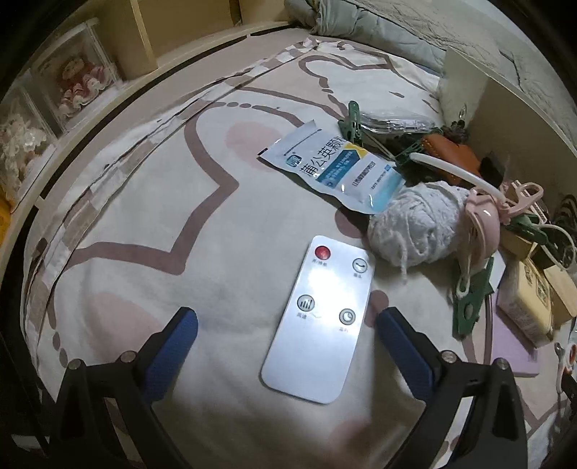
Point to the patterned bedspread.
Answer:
[144,224]

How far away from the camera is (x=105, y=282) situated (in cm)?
9.9

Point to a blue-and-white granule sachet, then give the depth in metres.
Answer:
[337,170], 0.143 metres

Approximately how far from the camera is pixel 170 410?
0.248 ft

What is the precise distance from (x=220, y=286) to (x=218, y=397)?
5.5cm

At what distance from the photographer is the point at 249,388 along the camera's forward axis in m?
0.08

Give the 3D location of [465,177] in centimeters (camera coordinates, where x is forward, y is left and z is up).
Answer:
(8.9, -10.0, 3.9)

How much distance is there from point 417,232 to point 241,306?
92 mm

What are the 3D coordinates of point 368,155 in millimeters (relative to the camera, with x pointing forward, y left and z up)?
(149, -61, 69)

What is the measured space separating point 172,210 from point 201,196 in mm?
21

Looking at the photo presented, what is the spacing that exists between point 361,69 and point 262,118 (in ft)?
0.88

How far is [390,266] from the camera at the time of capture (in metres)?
0.12

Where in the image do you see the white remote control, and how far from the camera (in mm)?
(319, 319), 102 mm

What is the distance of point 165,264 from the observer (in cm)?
10.9

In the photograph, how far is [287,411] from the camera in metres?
0.08

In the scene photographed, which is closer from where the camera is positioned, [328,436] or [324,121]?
[328,436]

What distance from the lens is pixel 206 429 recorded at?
74mm

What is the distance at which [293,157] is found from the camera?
149 mm

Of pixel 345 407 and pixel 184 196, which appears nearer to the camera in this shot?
pixel 345 407

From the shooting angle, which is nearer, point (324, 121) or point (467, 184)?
point (467, 184)
